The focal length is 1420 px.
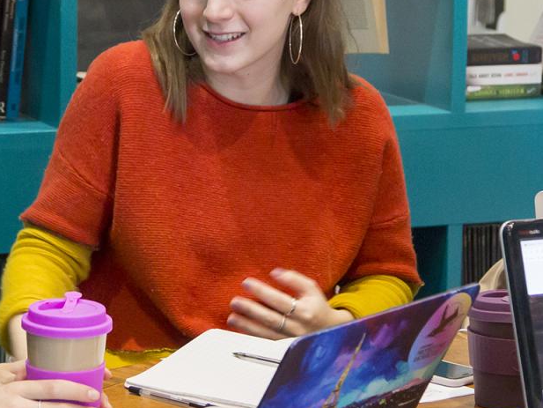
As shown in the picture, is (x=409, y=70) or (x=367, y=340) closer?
(x=367, y=340)

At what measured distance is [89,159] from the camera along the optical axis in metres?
2.12

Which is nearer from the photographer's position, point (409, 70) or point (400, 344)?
point (400, 344)

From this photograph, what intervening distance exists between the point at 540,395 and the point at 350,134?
3.17 ft

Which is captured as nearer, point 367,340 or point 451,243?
point 367,340

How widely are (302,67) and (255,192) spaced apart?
0.22 meters

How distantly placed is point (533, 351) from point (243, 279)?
3.02 ft

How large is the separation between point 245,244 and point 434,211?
814 mm

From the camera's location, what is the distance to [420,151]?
2.85 meters

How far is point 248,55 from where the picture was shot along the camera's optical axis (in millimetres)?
2121

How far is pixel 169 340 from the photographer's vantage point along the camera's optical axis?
2189 mm

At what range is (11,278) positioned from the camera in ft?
6.81

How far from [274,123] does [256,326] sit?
0.37 m

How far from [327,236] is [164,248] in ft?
0.84

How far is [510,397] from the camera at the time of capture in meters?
1.63

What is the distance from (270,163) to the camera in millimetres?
2175

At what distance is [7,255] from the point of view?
2.80 metres

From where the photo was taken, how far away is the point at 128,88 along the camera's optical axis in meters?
2.13

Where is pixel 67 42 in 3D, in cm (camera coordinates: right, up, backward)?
(-37, 30, -265)

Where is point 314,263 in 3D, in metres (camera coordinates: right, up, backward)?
(0.07, -0.09, -2.18)

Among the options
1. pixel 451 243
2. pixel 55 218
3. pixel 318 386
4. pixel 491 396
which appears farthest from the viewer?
pixel 451 243

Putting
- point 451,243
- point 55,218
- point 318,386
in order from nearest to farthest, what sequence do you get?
1. point 318,386
2. point 55,218
3. point 451,243

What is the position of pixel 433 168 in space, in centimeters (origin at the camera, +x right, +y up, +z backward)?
(33, 7, -287)
